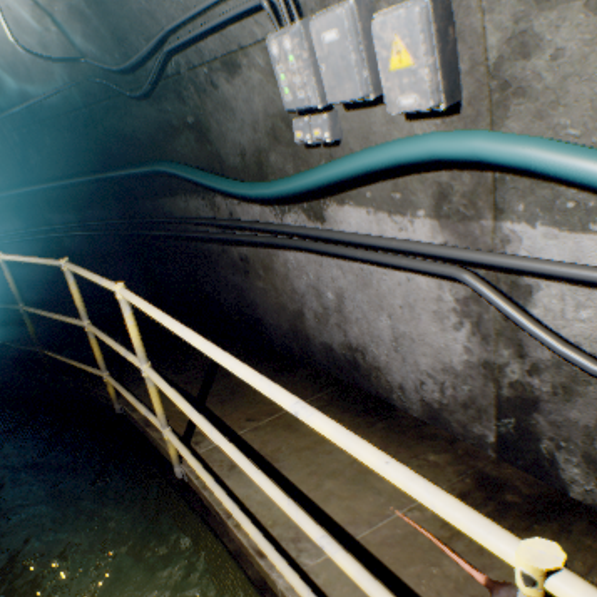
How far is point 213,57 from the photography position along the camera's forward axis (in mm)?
3755

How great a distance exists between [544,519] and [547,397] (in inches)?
22.2

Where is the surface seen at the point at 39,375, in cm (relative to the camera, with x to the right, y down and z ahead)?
(-278, 82, 534)

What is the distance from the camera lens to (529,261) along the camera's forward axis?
2.37m

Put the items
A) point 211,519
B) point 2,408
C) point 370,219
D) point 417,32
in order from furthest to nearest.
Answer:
1. point 2,408
2. point 211,519
3. point 370,219
4. point 417,32

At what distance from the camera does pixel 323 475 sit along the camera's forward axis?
3027 millimetres

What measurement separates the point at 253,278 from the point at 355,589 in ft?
9.24

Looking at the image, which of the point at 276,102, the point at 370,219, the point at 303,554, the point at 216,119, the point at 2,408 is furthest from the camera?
the point at 2,408

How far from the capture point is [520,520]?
2.55 m

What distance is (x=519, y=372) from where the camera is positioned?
2.69 m

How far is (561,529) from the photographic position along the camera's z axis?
248 centimetres

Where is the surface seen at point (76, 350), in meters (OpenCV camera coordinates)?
(-2.45, 0.57, 5.56)

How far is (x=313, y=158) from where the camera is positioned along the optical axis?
3.44 m

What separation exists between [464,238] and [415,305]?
1.78 feet

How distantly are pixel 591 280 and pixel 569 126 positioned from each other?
1.78ft

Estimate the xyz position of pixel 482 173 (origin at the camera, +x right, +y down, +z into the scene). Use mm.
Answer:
(743, -496, 2511)

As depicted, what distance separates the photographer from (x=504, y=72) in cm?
228

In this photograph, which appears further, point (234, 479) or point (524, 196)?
point (234, 479)

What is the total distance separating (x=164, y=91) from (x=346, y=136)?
6.42 feet

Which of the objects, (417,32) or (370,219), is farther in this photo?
(370,219)

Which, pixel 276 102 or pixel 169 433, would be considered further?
pixel 276 102

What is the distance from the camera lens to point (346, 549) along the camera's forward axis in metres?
2.49

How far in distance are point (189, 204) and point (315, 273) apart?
160cm
